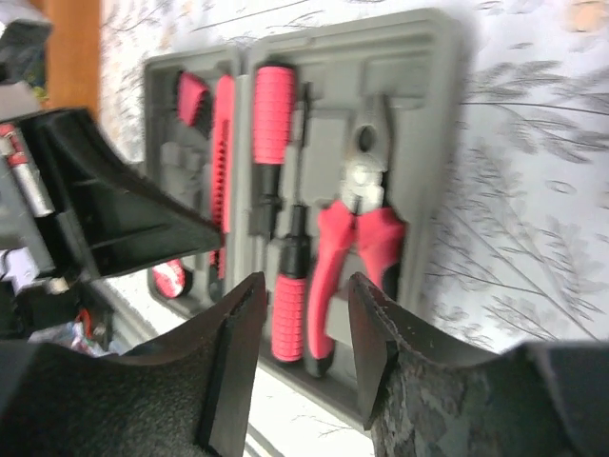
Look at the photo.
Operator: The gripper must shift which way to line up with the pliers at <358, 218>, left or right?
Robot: right
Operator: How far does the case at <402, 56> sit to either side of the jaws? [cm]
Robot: 4.6 centimeters right
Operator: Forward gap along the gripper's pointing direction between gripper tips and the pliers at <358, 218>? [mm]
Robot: approximately 42 millimeters
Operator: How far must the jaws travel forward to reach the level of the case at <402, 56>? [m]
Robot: approximately 0.099 meters
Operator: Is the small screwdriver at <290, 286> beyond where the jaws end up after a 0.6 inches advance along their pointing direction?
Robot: yes
